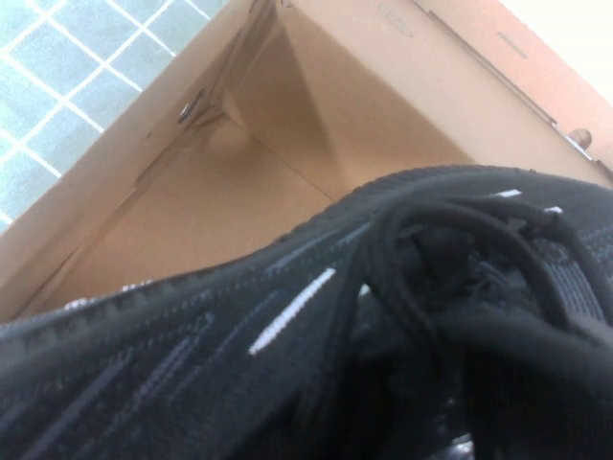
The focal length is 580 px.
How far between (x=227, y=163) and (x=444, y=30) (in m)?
0.214

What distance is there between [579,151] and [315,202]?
0.803 feet

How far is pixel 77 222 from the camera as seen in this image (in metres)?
0.275

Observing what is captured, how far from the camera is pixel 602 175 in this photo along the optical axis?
0.501 metres

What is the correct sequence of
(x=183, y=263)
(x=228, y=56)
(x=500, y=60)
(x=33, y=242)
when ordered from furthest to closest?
(x=500, y=60) > (x=183, y=263) > (x=228, y=56) > (x=33, y=242)

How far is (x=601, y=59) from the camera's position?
1.721ft

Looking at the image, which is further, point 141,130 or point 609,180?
point 609,180

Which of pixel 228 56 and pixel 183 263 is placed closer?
pixel 228 56

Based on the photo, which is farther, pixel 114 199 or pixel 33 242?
pixel 114 199

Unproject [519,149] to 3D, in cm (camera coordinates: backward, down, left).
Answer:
(-41.5, -6.6, -15.2)

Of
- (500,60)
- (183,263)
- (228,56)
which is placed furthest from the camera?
(500,60)

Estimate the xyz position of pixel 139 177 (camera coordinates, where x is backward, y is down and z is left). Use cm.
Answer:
(-37.5, -4.2, 10.6)

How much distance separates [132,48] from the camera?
1.340 ft

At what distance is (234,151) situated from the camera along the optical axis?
0.412 metres

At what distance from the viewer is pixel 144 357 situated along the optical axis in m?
0.102

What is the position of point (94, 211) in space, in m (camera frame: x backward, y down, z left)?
(-0.297, -0.016, 0.107)

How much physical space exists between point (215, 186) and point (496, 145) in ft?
0.627

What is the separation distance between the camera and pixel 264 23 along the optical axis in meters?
0.319

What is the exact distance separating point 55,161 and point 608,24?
1.491 ft

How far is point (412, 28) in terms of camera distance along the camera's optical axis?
1.355ft

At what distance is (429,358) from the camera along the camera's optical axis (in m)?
0.128

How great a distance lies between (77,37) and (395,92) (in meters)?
0.223
